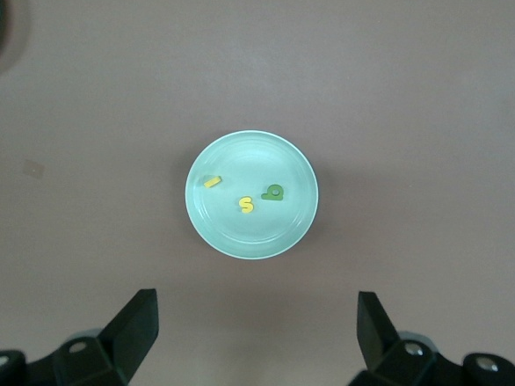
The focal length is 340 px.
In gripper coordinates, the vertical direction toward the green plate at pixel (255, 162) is up.
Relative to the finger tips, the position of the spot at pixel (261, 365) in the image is lower.
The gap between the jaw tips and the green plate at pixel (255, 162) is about 36.9 centimeters.
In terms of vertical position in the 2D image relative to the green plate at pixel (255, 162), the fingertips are further down.
